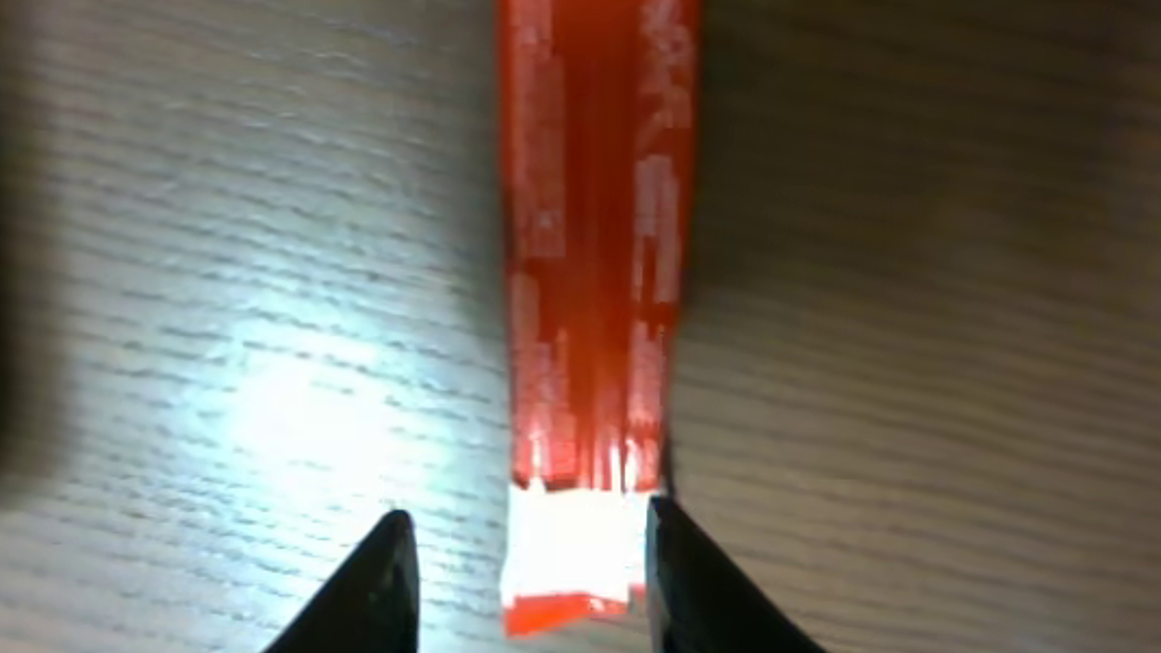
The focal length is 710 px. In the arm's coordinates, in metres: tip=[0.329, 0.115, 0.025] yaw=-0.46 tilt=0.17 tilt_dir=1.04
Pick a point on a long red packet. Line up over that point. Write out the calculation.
Long red packet: pixel (587, 244)
Going straight down, the gripper lands at: (512, 479)
Offset right in the image ≈ 0.010 m
Offset up in the image ≈ 0.040 m
Image right, in the arm's axes = (cos(yaw), sin(yaw)) = (cos(-0.46), sin(-0.46)) = (0.896, -0.444)
Image up, in the arm's axes = (-sin(yaw), cos(yaw)) = (0.444, 0.896)
Move = offset right * image right + offset up * image up = 0.010 * (0.896, -0.444) + 0.040 * (0.444, 0.896) = (0.027, 0.031) m
New position = tip + move = (0.329, 0.115) + (0.027, 0.031) = (0.356, 0.146) m
Length of the move = sqrt(0.027^2 + 0.031^2) = 0.041 m
Lined up before the move (within 0.02 m)? 0.041 >= 0.02, so no
